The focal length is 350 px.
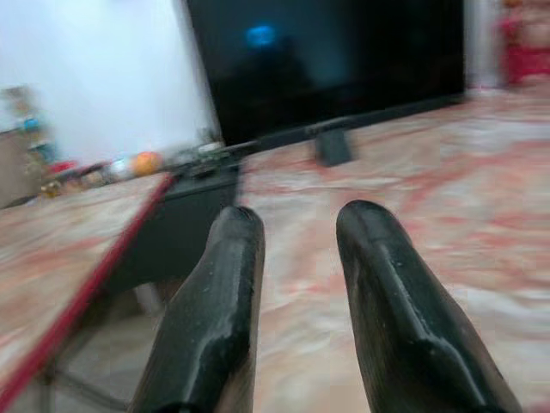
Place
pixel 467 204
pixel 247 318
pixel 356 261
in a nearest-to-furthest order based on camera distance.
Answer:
pixel 247 318 → pixel 356 261 → pixel 467 204

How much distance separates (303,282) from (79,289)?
297 millimetres

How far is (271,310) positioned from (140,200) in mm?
525

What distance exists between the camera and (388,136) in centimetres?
75.9

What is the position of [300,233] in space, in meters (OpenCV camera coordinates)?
(0.028, 0.034, 0.436)

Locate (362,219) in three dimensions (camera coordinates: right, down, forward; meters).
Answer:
(0.022, 0.003, 0.090)

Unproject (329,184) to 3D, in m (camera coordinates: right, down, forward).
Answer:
(0.083, -0.035, 0.561)

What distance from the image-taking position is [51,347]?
374 mm

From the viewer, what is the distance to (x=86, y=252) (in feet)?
1.765

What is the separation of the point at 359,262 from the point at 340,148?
23.10 inches

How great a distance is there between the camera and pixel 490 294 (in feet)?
0.892

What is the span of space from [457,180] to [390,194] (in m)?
0.091

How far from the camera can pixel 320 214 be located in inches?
18.47

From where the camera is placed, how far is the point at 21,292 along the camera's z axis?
465 millimetres

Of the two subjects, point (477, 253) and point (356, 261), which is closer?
point (356, 261)

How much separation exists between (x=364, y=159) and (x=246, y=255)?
60.0 cm

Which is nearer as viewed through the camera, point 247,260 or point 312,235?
point 247,260

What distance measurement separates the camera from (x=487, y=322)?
24.9cm

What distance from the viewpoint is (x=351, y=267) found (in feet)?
0.294

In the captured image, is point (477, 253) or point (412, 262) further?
point (477, 253)

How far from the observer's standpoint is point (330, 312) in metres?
0.297

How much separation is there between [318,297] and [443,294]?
0.263 meters

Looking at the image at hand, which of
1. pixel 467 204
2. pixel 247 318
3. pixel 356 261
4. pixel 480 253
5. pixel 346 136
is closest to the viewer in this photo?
pixel 247 318
